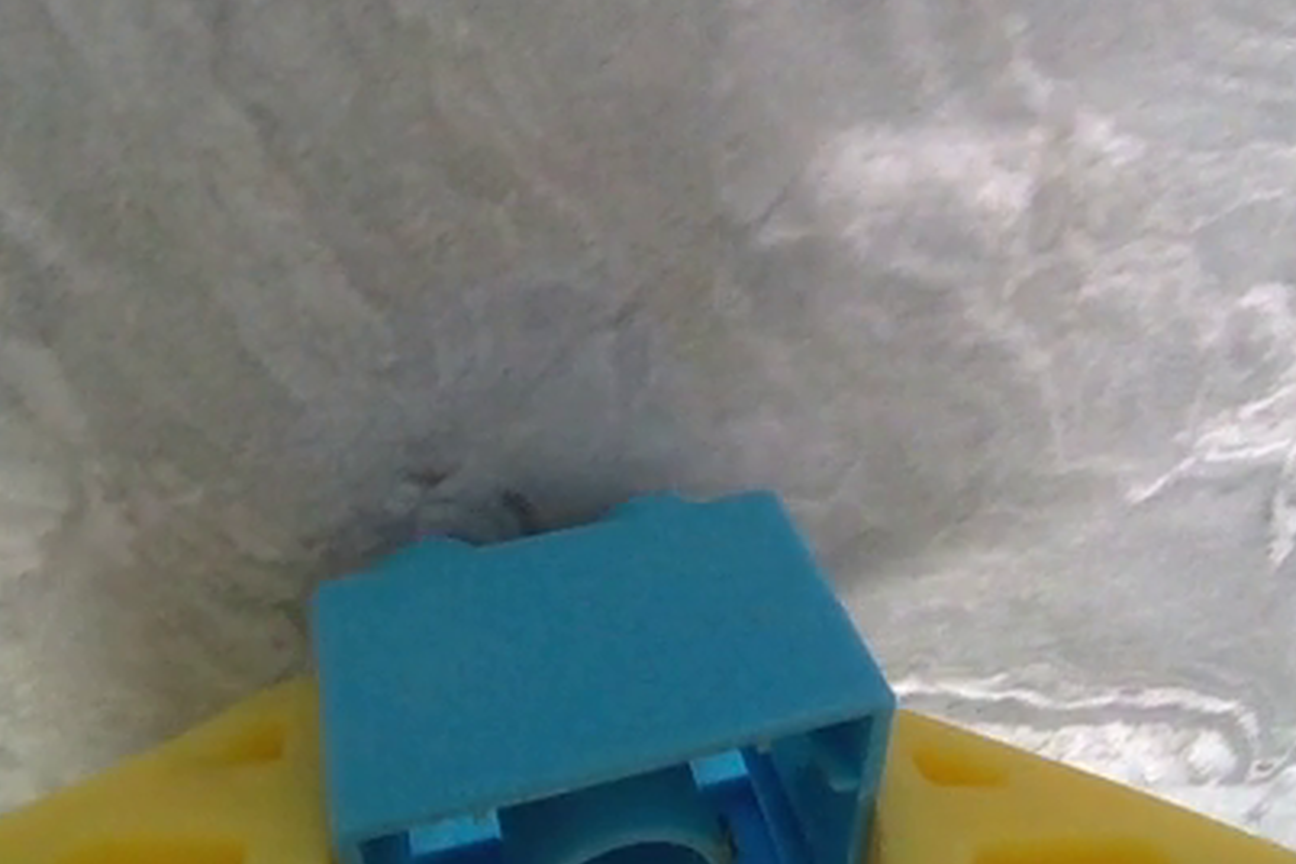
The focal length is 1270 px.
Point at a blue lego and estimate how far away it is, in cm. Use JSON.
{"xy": [610, 730], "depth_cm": 7.2}
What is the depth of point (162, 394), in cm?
7.8
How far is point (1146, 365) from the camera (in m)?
0.10
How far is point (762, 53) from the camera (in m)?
0.08
